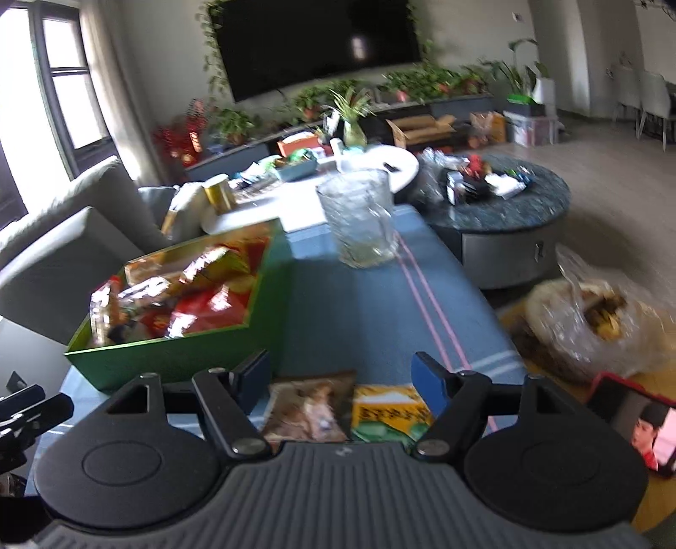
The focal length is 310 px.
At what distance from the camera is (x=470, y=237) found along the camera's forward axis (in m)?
0.681

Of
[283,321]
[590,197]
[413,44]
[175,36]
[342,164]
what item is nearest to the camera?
[283,321]

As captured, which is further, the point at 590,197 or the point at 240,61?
the point at 240,61

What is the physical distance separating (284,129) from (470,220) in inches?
70.96

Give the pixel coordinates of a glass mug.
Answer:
(363, 220)

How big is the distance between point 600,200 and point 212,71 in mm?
2625

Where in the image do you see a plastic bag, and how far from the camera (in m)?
(592,313), 0.270 m

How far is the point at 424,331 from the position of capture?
25.1 centimetres

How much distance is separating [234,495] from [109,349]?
266 mm

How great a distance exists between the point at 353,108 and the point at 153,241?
32.96 inches

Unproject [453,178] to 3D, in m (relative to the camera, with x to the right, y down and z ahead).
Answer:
(0.286, -0.264, 0.739)

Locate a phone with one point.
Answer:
[638, 427]

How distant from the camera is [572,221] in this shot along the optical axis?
1.144 meters

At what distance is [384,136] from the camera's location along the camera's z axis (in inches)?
81.36

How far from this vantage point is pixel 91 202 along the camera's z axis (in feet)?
1.526

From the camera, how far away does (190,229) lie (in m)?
0.816

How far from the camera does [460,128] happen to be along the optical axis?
77.15 inches

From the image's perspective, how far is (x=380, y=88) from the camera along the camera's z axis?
2049mm

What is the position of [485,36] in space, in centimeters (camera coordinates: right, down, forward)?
(123.0, -209.8, 187.2)

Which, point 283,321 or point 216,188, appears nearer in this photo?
point 283,321
